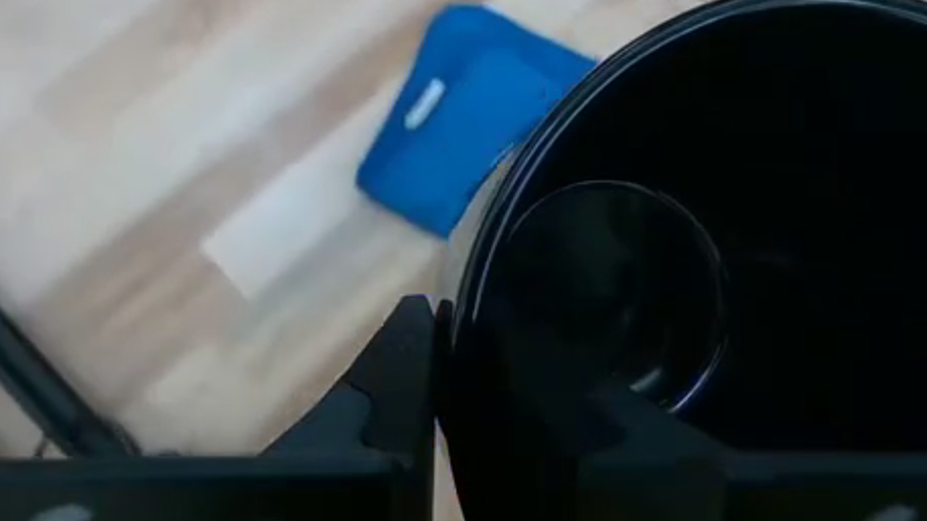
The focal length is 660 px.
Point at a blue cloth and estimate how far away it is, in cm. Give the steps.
Location: (508, 71)
Endpoints: (422, 225), (521, 27)
Size in pixels = √((521 - 422)² + (225 - 27)²) = 221 px
Physical size ≈ 14.7 cm
Depth = focal length × physical size / size in pixels = 660 × 14.7 / 221 = 43.9 cm
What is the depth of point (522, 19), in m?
0.438
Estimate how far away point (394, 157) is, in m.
0.404
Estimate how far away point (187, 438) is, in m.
0.374
